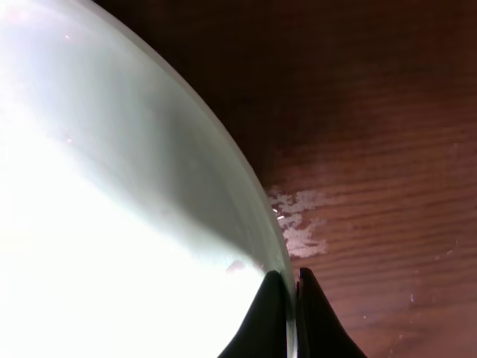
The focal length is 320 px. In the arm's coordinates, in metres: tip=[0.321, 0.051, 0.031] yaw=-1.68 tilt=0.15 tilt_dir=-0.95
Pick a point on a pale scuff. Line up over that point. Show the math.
Pale scuff: at (299, 215)
Going straight down, the gripper lands at: (269, 227)
Offset right in the image ≈ 0.012 m
Offset up in the image ≈ 0.005 m
Image right, in the arm's axes = (cos(yaw), sin(yaw)) = (cos(-1.68), sin(-1.68)) = (-0.109, -0.994)
Image up, in the arm's axes = (-sin(yaw), cos(yaw)) = (0.994, -0.109)
Move = offset right · image right + offset up · image up = 0.012 · (-0.109, -0.994) + 0.005 · (0.994, -0.109) = (0.004, -0.012) m
Target = tip + move = (0.321, 0.051) + (0.004, -0.012) = (0.325, 0.039) m
Distance to move = √(0.004² + (-0.012)²) = 0.013 m
Lined up already (within 0.02 m)? 0.013 < 0.02, so yes
